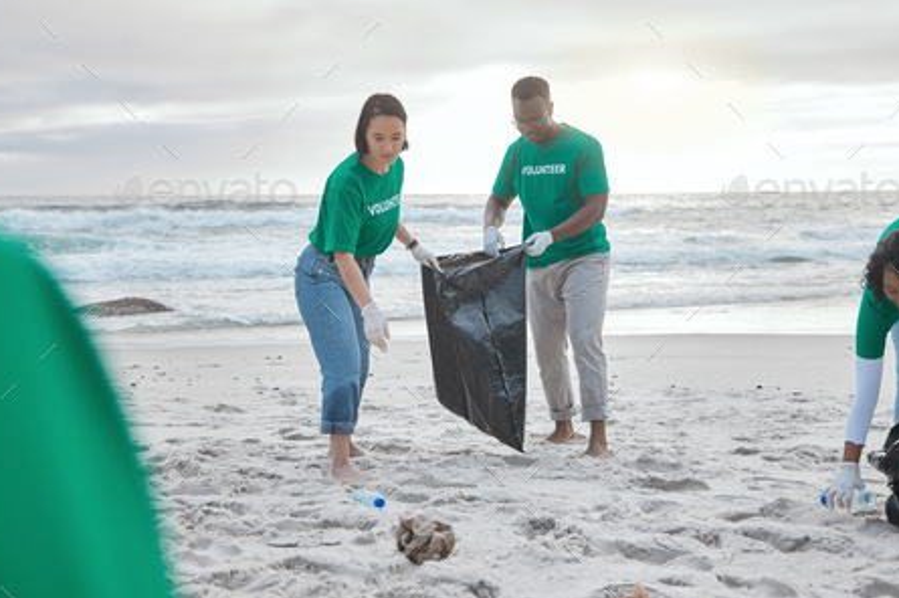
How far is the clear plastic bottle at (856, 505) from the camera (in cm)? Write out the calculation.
Opposite edges: (819, 502), (878, 502)
Physical size ≈ 19.3 cm
Size in pixels = 878 - 819 = 59 px
Focal length ≈ 920 px
Depth = focal length × physical size / size in pixels = 920 × 19.3 / 59 = 300.9 cm
